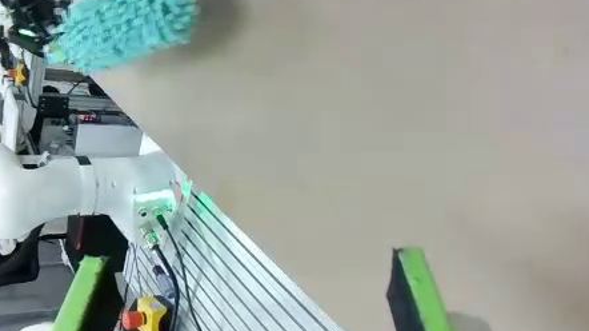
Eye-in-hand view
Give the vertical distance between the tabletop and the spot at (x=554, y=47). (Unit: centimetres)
about 0.0 cm

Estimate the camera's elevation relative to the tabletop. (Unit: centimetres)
about 32.1 cm

